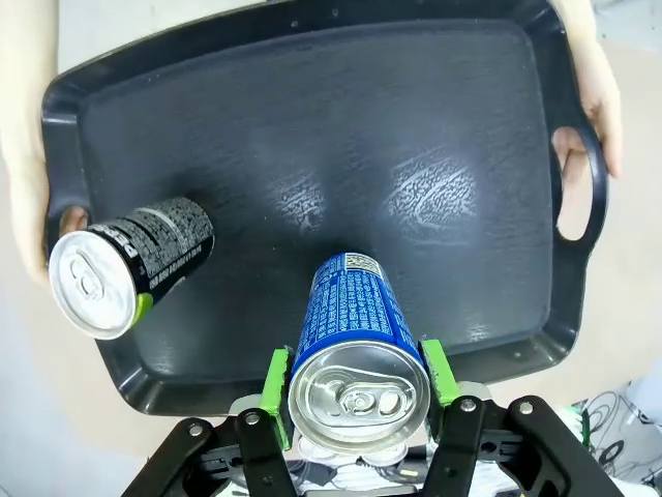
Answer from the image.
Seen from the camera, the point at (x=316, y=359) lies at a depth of 11.6 cm.
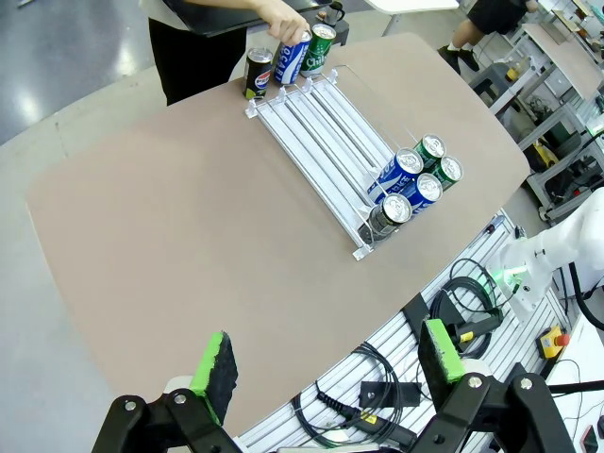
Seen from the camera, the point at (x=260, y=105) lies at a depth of 67.9 cm.
